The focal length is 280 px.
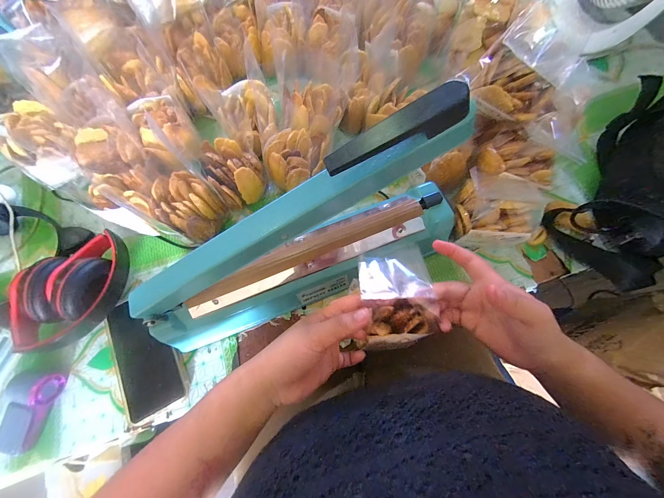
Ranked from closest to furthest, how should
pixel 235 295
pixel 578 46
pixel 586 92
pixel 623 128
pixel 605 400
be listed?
pixel 605 400 < pixel 235 295 < pixel 586 92 < pixel 623 128 < pixel 578 46

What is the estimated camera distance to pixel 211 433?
0.22m

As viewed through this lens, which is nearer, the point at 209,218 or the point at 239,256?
the point at 239,256

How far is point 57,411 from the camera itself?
1.206 feet

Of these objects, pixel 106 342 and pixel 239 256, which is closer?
pixel 239 256

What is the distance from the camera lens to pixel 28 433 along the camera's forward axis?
352 millimetres

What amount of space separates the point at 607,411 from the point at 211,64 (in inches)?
26.37

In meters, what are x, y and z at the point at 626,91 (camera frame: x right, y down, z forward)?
(0.504, -0.270, 0.481)

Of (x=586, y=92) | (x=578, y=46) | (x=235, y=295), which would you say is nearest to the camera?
(x=235, y=295)

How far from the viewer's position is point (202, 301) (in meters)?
0.33

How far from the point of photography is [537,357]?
0.823 feet

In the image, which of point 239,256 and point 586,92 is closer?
point 239,256

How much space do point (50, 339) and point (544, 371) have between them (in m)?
0.60

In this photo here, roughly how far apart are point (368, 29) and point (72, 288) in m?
0.57

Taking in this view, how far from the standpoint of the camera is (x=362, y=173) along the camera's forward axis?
0.23m

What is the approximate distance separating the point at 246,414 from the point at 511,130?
429 millimetres

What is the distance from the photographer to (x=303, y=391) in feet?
0.79

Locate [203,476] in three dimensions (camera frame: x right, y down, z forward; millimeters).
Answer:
(-97, 171, 211)

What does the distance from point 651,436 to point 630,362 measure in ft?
0.60

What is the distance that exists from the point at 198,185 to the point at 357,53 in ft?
1.05

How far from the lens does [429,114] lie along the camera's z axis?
8.15 inches

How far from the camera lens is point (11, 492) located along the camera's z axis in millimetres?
549

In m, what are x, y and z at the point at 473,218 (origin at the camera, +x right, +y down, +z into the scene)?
(0.187, -0.040, 0.372)
